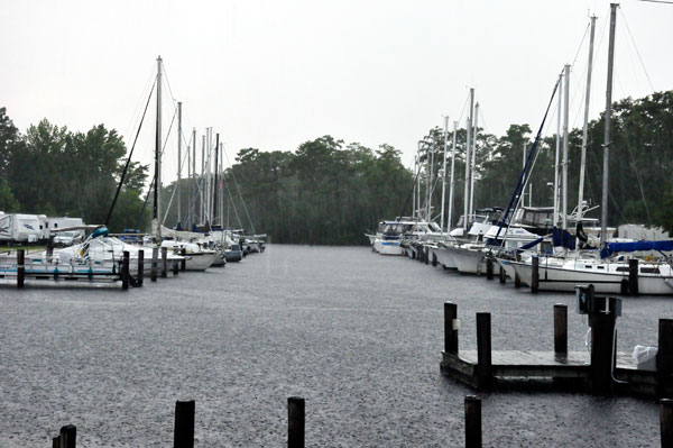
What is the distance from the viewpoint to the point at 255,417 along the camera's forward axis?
1446 centimetres

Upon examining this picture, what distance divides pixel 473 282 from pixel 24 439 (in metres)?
39.4

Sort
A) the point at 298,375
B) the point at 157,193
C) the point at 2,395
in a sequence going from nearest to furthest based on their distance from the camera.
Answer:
the point at 2,395 < the point at 298,375 < the point at 157,193

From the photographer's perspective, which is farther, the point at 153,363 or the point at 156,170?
the point at 156,170

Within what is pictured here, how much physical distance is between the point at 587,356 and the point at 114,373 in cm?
956

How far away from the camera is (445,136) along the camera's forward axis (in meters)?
76.2

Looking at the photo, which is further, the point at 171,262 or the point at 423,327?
the point at 171,262

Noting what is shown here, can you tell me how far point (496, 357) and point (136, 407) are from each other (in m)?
6.78

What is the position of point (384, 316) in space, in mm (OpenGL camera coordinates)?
(1703, -3285, -31000)

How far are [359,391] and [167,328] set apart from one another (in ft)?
34.6

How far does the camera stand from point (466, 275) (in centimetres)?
5694

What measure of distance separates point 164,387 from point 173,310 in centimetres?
1455

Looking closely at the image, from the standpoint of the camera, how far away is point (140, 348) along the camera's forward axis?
70.7 ft

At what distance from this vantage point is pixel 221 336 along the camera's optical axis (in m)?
24.4

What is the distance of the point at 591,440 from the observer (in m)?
13.3

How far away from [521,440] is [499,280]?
3684 centimetres

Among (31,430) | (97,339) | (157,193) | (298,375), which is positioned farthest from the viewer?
(157,193)

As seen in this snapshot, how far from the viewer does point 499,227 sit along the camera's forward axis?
164ft

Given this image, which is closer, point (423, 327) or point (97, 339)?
point (97, 339)

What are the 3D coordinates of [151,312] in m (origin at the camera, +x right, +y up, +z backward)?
(-6.35, -3.05, -29.89)

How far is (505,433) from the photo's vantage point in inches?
535

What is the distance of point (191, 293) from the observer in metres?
39.0

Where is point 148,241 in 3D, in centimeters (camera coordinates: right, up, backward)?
(-1230, -117, -5681)
